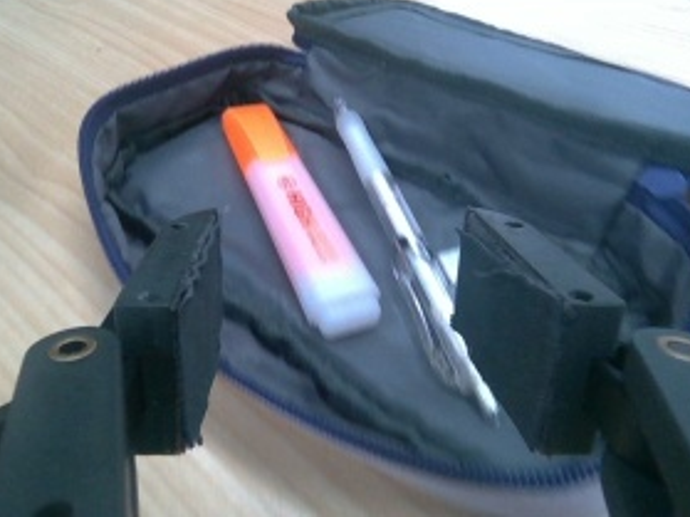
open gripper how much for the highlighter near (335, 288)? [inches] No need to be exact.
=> ~1 inch
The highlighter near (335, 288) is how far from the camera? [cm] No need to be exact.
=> ~18 centimetres
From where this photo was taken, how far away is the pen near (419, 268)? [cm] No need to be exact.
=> ~18 centimetres
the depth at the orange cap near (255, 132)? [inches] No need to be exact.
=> ~9 inches
